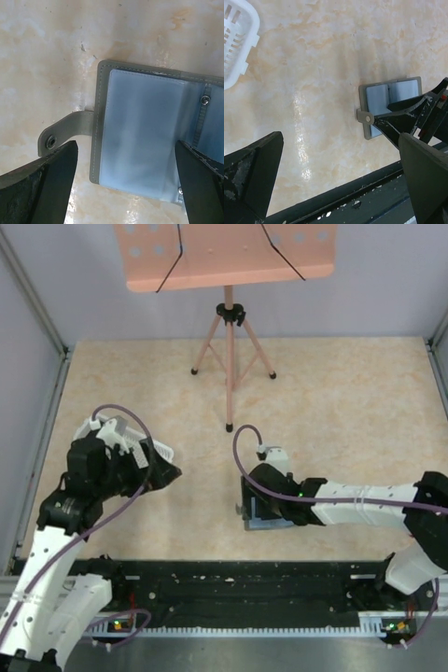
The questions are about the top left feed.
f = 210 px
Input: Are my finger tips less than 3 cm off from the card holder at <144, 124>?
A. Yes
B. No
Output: A. Yes
